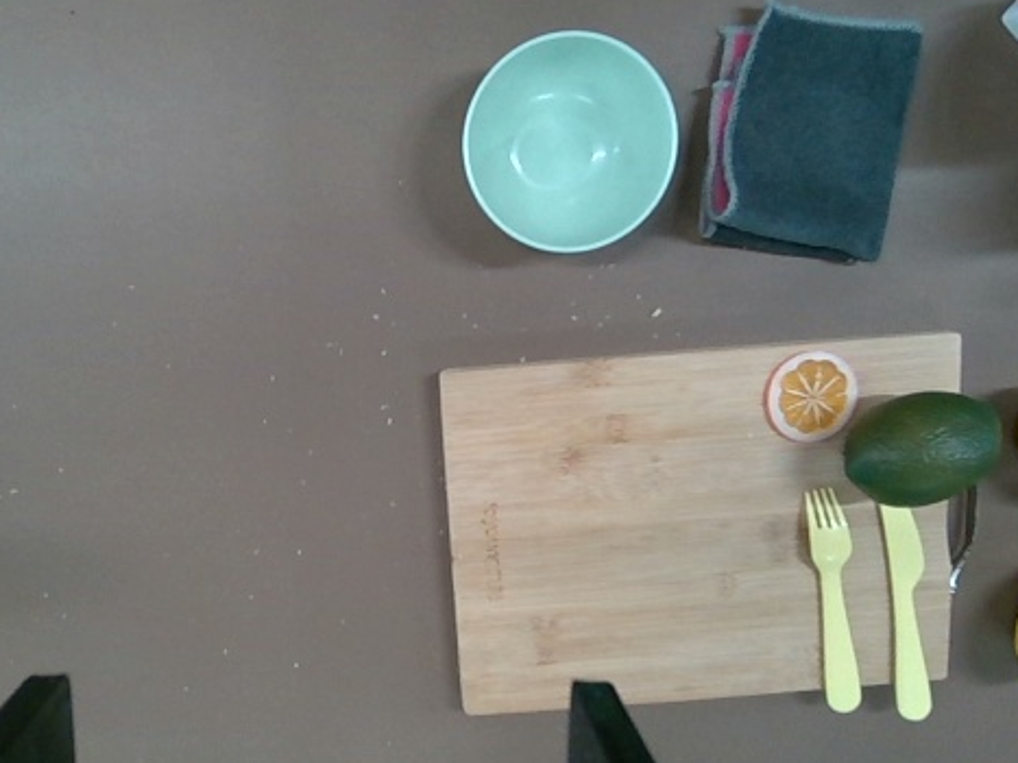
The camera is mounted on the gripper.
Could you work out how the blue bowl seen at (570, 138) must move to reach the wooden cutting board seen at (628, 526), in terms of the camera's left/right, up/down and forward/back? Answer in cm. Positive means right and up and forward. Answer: [4.7, -24.0, 4.2]
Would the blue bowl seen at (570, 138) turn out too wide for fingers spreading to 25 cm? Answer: nope
